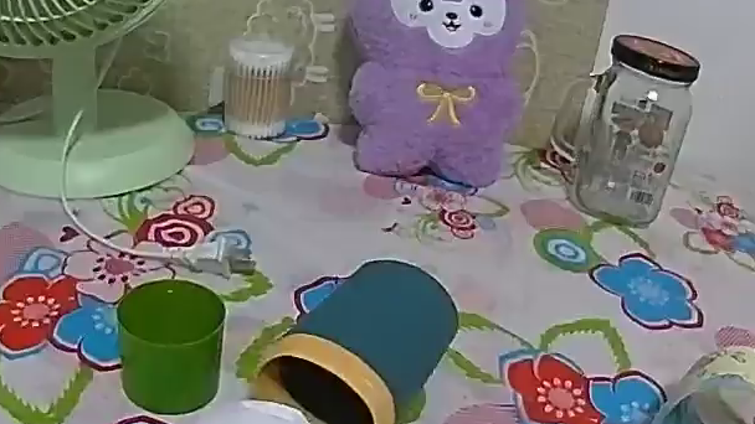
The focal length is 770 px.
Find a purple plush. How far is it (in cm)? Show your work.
Pixel: (436, 11)
Edges: (360, 50), (514, 50)
Span in the image = 514 - 360 = 154 px
Physical span ≈ 12.2 cm
Distance = focal length × physical span / span in the image = 770 × 12.2 / 154 = 61.0 cm
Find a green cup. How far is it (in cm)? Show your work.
Pixel: (167, 324)
Edges: (170, 279), (170, 413)
Span in the image = 413 - 279 = 134 px
Physical span ≈ 6.8 cm
Distance = focal length × physical span / span in the image = 770 × 6.8 / 134 = 39.1 cm
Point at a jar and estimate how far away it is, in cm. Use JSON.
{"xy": [636, 129], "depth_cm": 54.4}
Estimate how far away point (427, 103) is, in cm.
56.8
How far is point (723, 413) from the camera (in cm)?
40.2
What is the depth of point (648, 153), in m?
0.549
